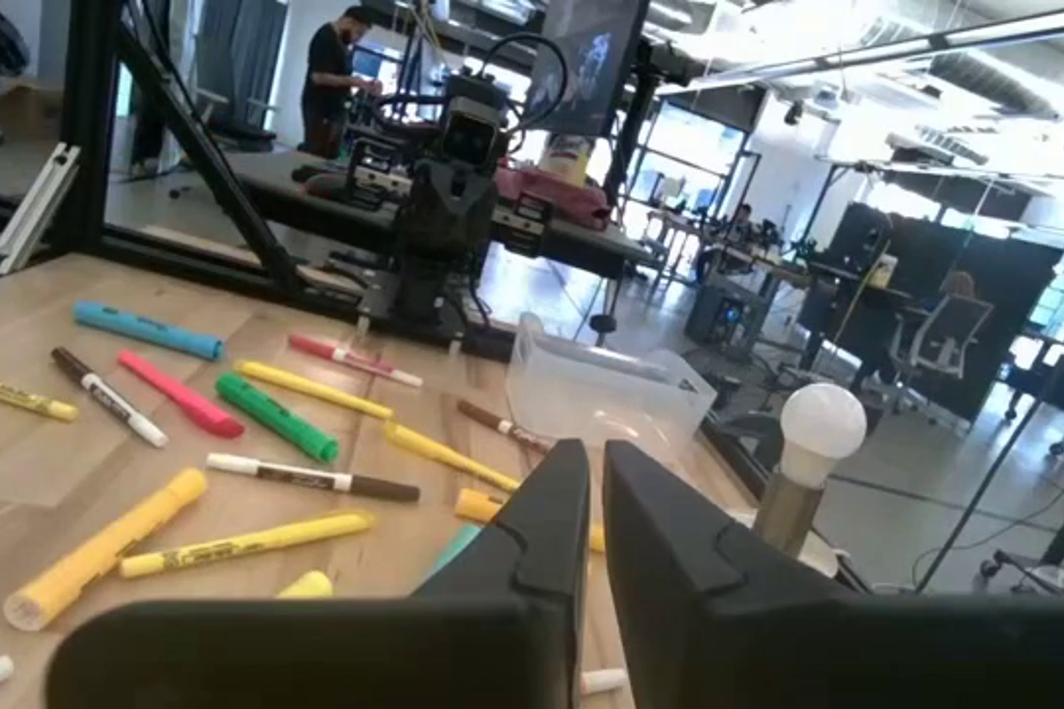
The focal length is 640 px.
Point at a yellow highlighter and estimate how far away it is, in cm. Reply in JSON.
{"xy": [335, 524], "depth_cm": 37.8}
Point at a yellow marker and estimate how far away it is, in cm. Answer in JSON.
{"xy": [42, 599], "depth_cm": 26.0}
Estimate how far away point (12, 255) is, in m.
0.57
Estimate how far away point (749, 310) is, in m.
4.61
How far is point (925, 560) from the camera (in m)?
2.76
